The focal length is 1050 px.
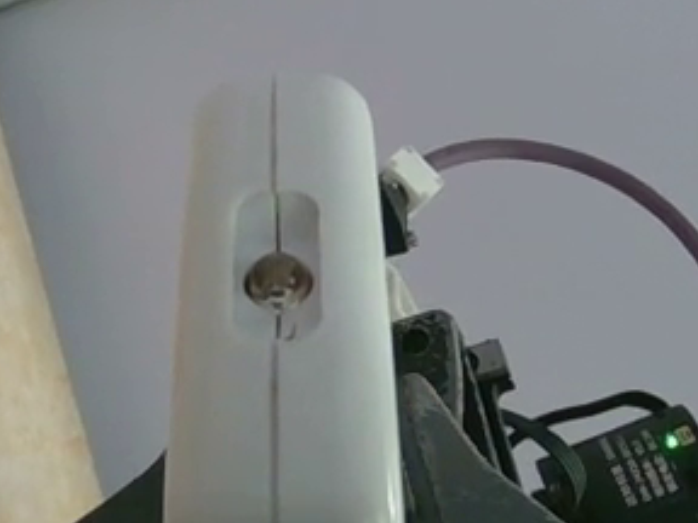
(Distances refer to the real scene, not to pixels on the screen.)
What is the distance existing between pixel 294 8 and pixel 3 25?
0.266 m

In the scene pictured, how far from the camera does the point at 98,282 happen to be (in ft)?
2.985

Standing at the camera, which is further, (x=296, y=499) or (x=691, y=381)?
(x=691, y=381)

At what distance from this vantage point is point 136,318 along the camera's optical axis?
35.62 inches

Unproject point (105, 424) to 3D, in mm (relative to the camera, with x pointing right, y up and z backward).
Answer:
(-209, -140, -888)

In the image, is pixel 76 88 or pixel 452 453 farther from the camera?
pixel 76 88

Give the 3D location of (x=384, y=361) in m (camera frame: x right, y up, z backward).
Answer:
(0.003, -0.008, -0.083)

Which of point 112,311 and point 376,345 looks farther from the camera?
point 112,311

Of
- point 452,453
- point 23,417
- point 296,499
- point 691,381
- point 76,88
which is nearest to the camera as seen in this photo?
point 296,499

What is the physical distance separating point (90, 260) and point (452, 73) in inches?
13.87

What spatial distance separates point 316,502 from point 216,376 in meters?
0.013

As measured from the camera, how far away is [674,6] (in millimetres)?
889

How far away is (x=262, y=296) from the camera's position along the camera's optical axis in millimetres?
84

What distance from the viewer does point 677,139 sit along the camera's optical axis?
2.885 feet

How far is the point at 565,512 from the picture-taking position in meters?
0.330

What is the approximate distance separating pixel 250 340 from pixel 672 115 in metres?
0.856

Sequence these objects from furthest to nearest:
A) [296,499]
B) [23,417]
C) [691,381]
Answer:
[691,381], [23,417], [296,499]

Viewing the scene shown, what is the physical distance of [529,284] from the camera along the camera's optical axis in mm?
877

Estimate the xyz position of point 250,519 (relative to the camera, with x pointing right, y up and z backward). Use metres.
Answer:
(-0.007, -0.018, -0.075)

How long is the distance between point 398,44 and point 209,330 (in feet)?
2.780

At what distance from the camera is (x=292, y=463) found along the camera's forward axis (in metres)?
0.076

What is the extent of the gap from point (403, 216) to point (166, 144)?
2.073 feet

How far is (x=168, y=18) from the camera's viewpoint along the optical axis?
0.926 m
